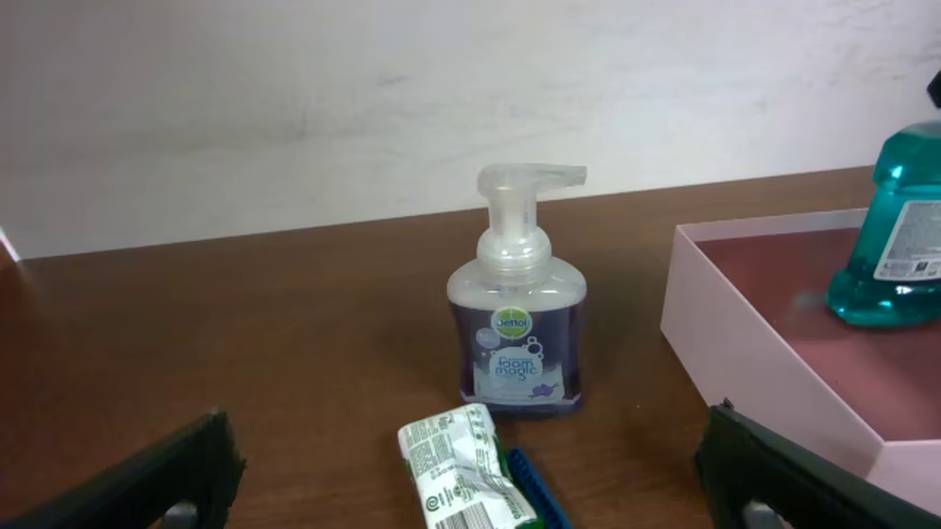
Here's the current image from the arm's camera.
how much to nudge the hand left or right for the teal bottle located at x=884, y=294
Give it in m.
0.277 m to the right
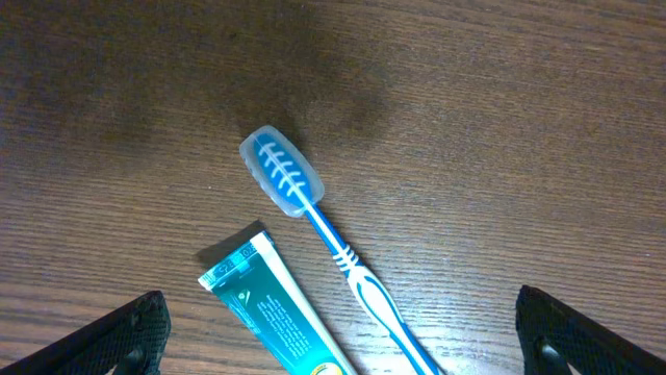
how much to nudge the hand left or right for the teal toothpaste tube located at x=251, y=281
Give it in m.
0.034 m to the left
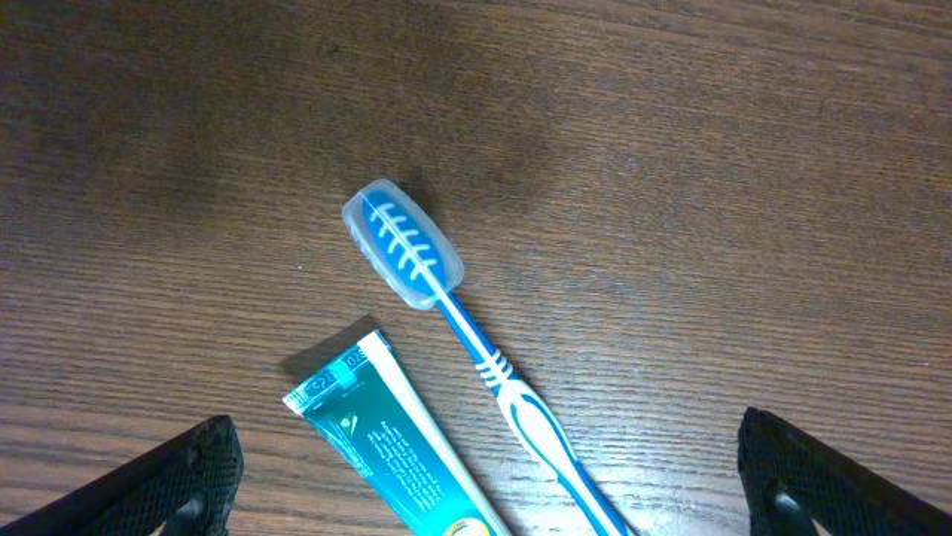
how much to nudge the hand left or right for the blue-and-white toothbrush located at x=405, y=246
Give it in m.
0.018 m to the left
